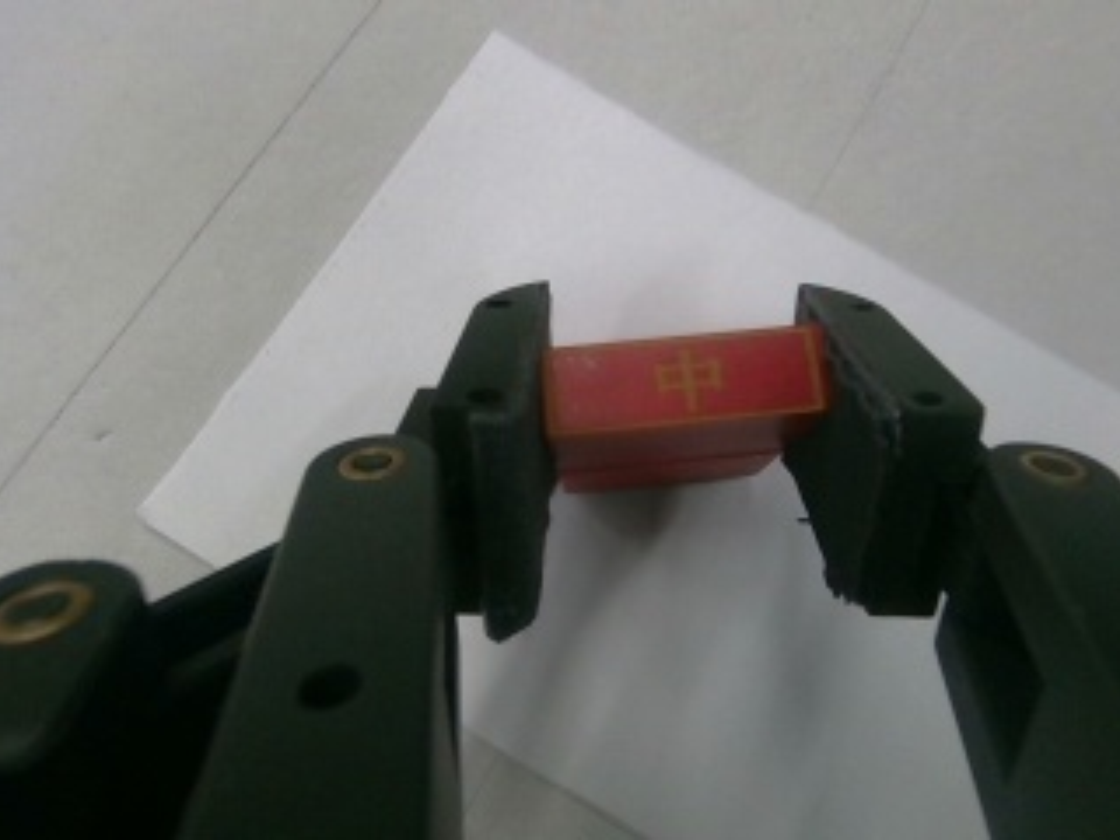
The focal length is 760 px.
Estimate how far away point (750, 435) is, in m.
0.102
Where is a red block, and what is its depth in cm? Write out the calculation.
Location: (684, 376)
Edges: (548, 421), (827, 396)
Apparent size = √((827 - 548)² + (421 - 396)²) = 280 px
Physical size ≈ 3.6 cm
Distance = focal length × physical size / apparent size = 760 × 3.6 / 280 = 9.8 cm
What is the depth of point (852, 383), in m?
0.090
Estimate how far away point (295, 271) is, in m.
0.133
